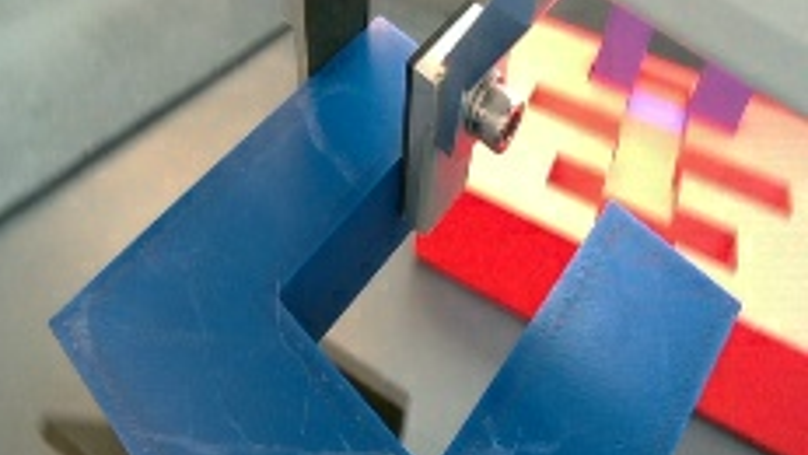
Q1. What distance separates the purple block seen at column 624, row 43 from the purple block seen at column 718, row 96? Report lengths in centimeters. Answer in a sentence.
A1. The direct distance between the purple block seen at column 624, row 43 and the purple block seen at column 718, row 96 works out to 6.7 centimeters.

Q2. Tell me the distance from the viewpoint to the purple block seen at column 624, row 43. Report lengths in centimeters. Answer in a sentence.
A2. The camera's distance to the purple block seen at column 624, row 43 comes out to 39.0 centimeters.

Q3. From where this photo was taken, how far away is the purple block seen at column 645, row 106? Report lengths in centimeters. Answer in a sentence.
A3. The purple block seen at column 645, row 106 appears at a camera distance of 41.4 centimeters.

